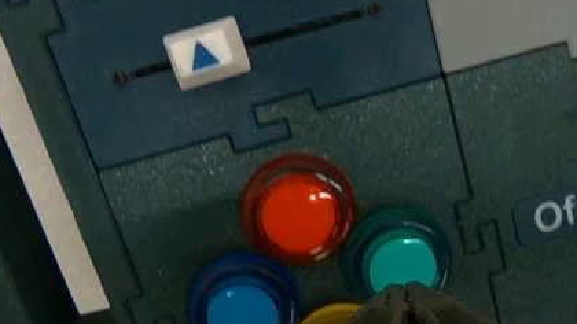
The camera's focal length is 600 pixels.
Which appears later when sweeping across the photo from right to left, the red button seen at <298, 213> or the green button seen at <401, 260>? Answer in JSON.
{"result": "the red button"}

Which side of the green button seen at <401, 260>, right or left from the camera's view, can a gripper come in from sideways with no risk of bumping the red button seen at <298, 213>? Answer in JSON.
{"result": "right"}

